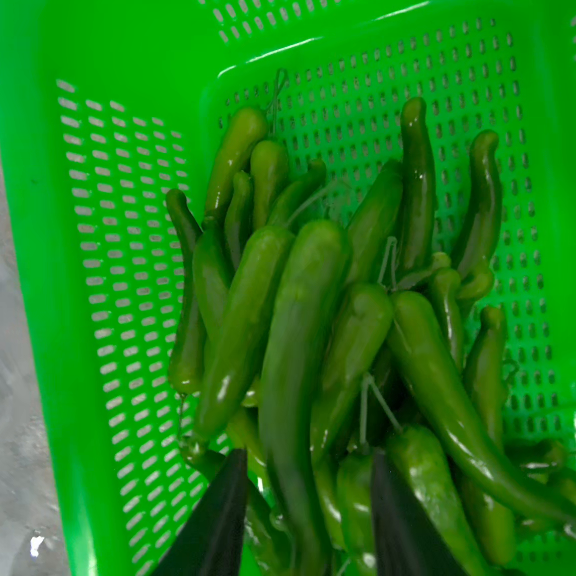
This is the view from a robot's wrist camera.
**Question:** Is the pepper near column 428, row 371 to your left, gripper-wise?
**Answer:** No

**Question:** how far forward along the gripper's axis is the pepper near column 428, row 371 relative to the finger tips
(in inches) Digits only.
**Answer:** 1.4

